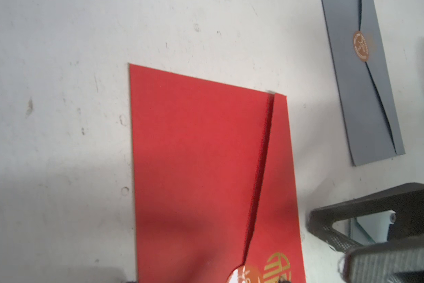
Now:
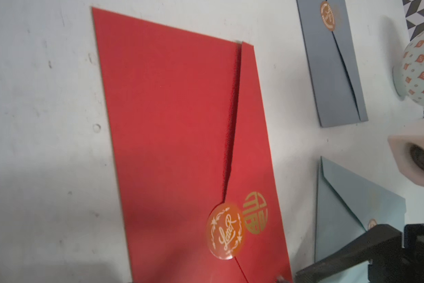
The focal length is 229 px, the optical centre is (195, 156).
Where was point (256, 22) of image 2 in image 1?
[286, 61]
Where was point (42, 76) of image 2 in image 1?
[76, 144]
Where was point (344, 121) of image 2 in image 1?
[378, 156]
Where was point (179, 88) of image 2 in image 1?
[206, 141]
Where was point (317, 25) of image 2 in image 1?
[349, 56]
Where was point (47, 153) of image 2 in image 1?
[77, 222]
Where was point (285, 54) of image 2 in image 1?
[315, 92]
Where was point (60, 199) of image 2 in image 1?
[89, 268]
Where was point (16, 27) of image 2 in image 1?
[54, 98]
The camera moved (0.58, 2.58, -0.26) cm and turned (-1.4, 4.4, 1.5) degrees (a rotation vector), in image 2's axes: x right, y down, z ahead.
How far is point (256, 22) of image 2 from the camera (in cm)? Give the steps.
Match in image 1: (286, 61)
Lens distortion: small, but non-square pixels can throw off triangulation
Estimated depth ≈ 18.6 cm
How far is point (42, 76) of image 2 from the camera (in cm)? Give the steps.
Match in image 1: (76, 144)
Lens distortion: small, but non-square pixels can throw off triangulation
Estimated depth ≈ 9.7 cm
